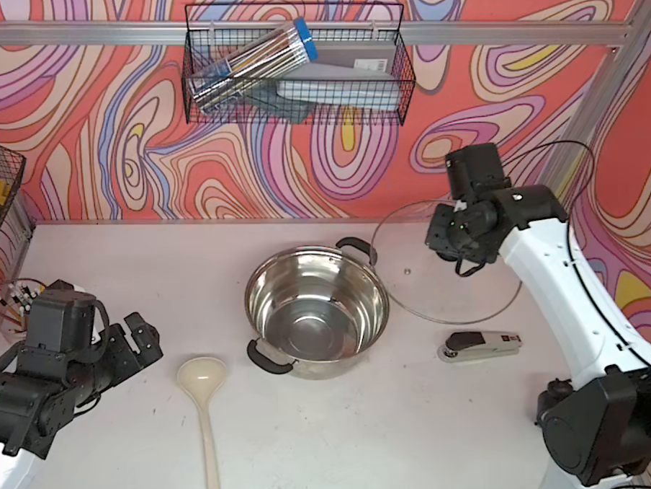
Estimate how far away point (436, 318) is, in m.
0.82
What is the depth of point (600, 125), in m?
1.02
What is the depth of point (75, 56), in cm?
96.0
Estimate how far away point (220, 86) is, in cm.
81.3
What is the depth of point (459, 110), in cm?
105.6
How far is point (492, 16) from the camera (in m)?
0.91
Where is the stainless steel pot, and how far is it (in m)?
(315, 311), 1.068 m
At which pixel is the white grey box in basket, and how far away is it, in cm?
(359, 74), 89.8 cm
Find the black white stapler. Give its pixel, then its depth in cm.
(459, 346), 96.9 cm
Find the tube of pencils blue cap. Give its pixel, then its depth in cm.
(235, 78), 81.1 cm
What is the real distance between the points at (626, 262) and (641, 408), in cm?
53.6
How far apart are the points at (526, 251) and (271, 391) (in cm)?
52.5
